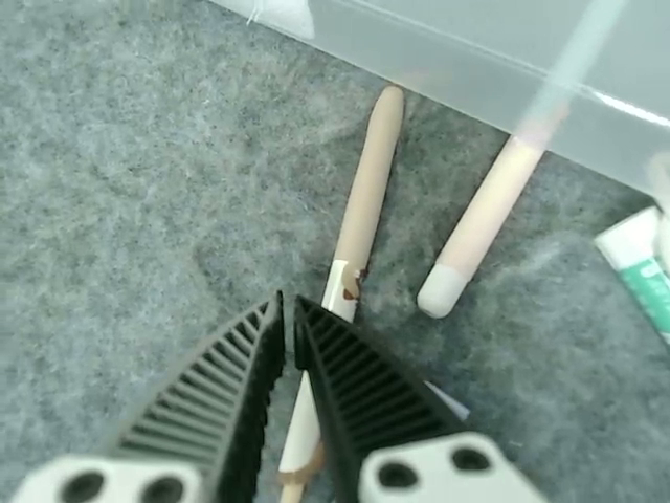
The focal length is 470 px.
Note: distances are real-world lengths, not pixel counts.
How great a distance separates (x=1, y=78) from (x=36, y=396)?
0.392 ft

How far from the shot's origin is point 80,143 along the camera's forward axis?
6.85 inches

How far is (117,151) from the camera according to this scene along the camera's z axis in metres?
0.172

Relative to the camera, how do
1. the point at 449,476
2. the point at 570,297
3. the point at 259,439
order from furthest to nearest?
1. the point at 570,297
2. the point at 259,439
3. the point at 449,476

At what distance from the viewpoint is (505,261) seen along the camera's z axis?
15.3 cm

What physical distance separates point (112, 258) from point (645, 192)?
0.178 m

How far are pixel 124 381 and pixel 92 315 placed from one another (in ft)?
0.083

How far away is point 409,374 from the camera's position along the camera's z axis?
0.101 m

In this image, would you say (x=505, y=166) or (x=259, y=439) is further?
(x=505, y=166)

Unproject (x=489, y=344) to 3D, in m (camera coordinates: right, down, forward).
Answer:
(0.049, 0.028, 0.149)

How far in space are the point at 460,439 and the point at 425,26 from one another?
0.141 m

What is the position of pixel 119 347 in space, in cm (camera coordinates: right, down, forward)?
(-7.2, 3.0, 15.9)

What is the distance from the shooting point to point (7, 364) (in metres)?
0.160

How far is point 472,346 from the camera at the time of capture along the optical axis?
0.488ft

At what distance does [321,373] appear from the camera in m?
0.104

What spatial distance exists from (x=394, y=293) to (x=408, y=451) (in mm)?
79

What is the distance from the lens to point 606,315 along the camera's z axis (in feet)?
0.485

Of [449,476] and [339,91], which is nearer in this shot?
[449,476]

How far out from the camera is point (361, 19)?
0.168 meters

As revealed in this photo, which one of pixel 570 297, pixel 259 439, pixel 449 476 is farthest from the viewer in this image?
pixel 570 297

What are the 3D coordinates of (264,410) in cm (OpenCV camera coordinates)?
(-1.6, 3.5, 10.9)

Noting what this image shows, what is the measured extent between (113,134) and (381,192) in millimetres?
101

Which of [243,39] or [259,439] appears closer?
[259,439]
